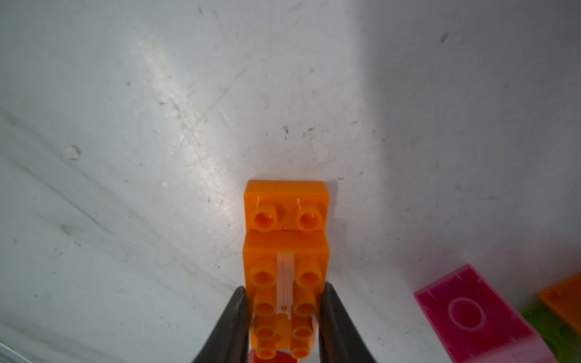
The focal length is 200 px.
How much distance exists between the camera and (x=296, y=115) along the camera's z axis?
71 millimetres

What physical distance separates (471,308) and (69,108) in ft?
0.60

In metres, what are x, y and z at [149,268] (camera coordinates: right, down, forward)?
(-0.067, 0.040, 0.101)

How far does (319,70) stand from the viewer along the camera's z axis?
2.56 inches

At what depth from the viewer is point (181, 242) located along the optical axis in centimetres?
9.5

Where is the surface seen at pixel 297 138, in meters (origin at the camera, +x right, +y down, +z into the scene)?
(0.005, -0.014, 0.074)

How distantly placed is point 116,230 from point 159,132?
0.169ft

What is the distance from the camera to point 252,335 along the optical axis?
89mm

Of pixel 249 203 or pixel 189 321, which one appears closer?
pixel 249 203

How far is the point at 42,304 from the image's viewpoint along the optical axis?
11.3cm

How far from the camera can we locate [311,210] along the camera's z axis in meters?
0.07

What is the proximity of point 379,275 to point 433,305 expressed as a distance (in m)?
0.03

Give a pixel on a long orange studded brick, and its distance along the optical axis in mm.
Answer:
(286,220), 77 mm

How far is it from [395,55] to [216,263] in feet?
0.35

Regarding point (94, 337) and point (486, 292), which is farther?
point (94, 337)

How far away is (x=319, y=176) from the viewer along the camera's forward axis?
81 millimetres

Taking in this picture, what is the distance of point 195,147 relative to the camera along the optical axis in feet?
0.25
